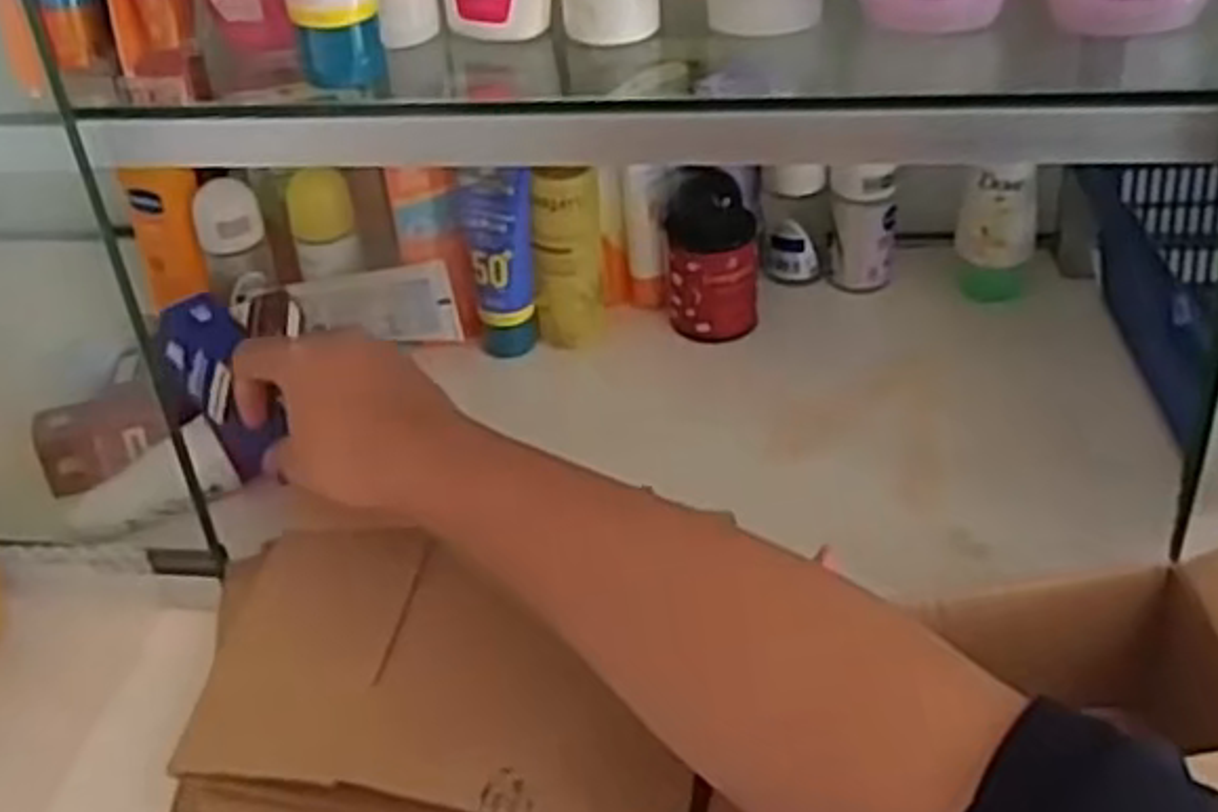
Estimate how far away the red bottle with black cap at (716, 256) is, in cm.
71.4
